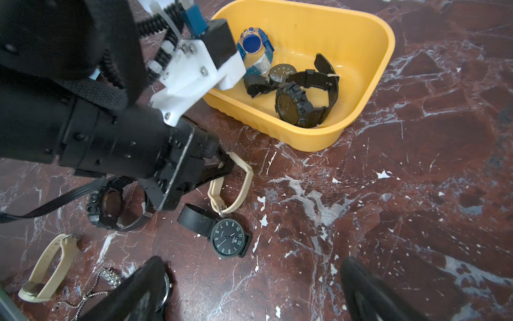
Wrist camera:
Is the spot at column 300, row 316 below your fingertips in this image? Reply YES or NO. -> YES.
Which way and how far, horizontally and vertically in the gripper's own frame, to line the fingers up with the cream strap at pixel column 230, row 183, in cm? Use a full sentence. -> To center the cream strap at pixel column 230, row 183 on the tool axis, the gripper moves 3 cm to the left and 4 cm down.
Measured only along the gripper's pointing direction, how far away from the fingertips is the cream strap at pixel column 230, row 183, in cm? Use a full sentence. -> Ignoring sideways offset, the cream strap at pixel column 230, row 183 is ahead of the fingertips along the gripper's axis by 14 cm.
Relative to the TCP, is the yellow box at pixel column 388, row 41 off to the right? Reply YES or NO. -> YES
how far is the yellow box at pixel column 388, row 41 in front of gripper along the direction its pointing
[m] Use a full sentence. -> The gripper's remaining advance to be level with the yellow box at pixel column 388, row 41 is 0.16 m.
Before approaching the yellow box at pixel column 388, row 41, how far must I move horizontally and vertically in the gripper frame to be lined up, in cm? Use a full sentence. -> The alignment correction needed for the yellow box at pixel column 388, row 41 in the gripper's frame is 14 cm to the right and 11 cm up.
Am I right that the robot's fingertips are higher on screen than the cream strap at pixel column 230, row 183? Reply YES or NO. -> NO.
